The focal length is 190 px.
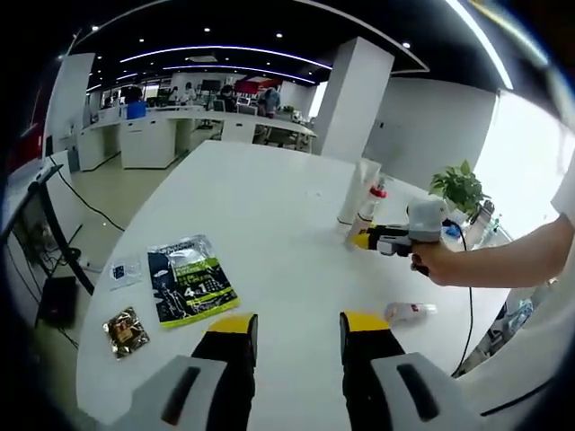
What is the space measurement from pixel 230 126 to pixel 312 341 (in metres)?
2.30

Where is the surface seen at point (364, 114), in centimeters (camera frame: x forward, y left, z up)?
(230.8, -100.4, 167.1)

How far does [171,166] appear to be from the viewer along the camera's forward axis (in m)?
2.12

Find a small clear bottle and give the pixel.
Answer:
[409, 312]

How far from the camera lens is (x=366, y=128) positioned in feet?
8.08

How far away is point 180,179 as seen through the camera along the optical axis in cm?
47.3

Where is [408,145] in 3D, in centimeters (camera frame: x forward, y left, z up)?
(246.5, -181.0, 133.8)

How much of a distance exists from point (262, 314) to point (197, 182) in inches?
16.53

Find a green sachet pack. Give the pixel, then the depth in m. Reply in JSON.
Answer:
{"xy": [189, 280], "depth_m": 0.239}

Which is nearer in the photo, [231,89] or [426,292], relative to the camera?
[426,292]

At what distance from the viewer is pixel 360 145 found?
8.628ft

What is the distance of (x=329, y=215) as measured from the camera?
1.662 ft

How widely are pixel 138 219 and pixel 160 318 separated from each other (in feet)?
0.79

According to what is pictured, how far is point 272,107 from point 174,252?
12.283 ft

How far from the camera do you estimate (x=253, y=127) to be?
1985 mm

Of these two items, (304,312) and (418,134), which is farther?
(418,134)

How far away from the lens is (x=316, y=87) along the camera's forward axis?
4.92 m

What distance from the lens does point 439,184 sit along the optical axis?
2.793ft

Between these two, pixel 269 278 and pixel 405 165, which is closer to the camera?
pixel 269 278

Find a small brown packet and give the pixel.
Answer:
[125, 330]
